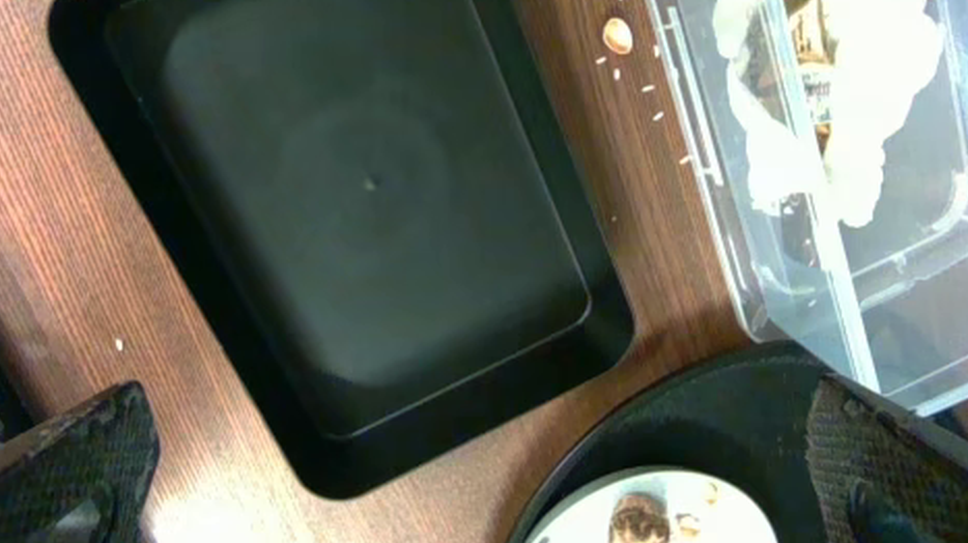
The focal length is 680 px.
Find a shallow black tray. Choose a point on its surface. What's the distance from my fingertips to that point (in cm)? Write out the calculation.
Where the fingertips would meet: pixel (481, 417), depth ≈ 9.5 cm
Shallow black tray: pixel (293, 52), depth ≈ 32.9 cm
Forward = object depth - fingertip depth = 32.9 - 9.5 = 23.4 cm
Right of the fingertips ≈ -9.5 cm
Down from the fingertips ≈ -9.5 cm
Straight-line distance = sqrt(forward^2 + right^2 + down^2) = sqrt(23.4^2 + (-9.5)^2 + (-9.5)^2) = 27.0 cm
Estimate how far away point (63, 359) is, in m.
0.333
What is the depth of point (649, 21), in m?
0.365
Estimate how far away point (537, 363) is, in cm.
37.9
